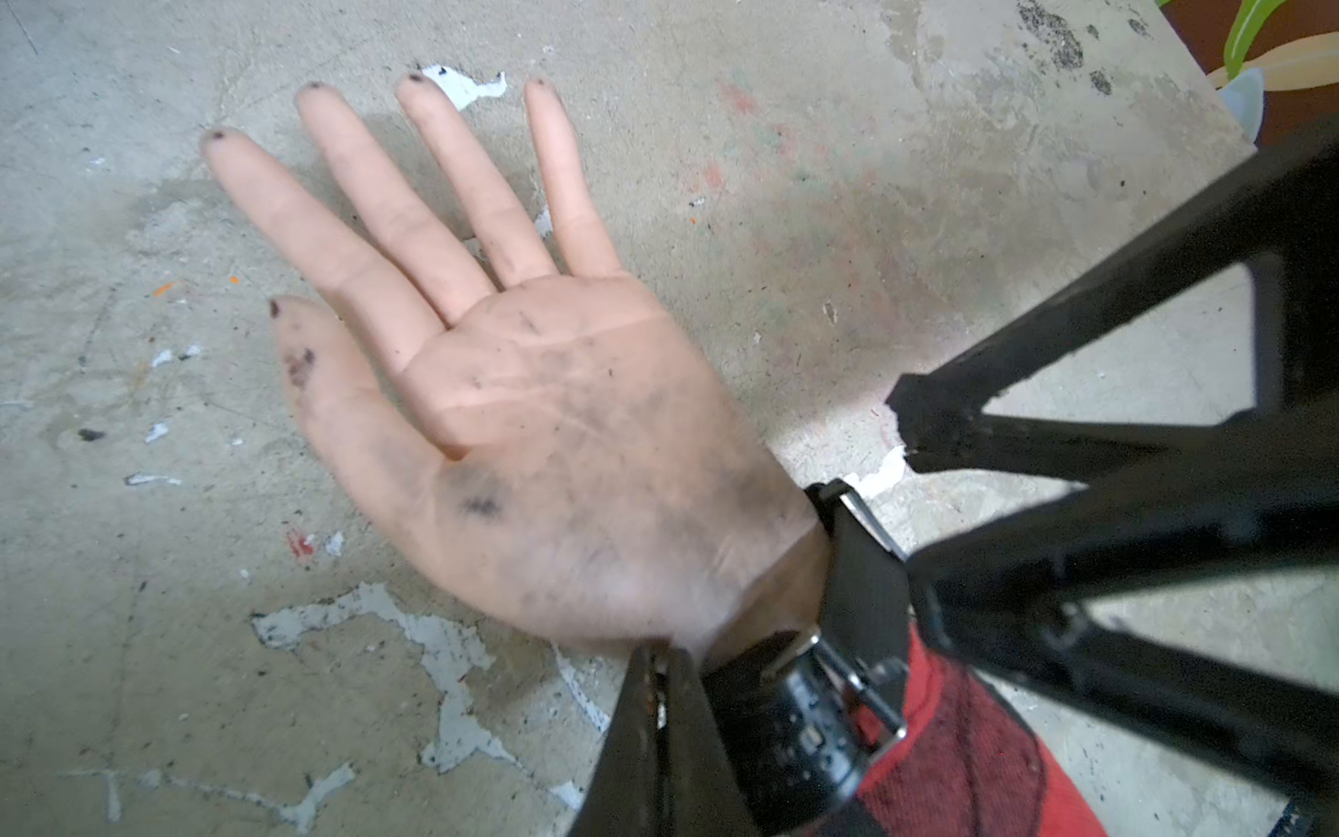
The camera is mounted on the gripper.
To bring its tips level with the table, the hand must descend 5.3 centimetres.
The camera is 15.5 centimetres above the table.
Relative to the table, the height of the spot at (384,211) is 3.5 centimetres.
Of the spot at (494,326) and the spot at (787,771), the spot at (494,326) is lower.
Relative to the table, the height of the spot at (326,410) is 5.2 centimetres.
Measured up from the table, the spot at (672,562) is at 5.8 centimetres.
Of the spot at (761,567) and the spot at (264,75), the spot at (264,75) is lower.
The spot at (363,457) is 5.3 centimetres above the table.
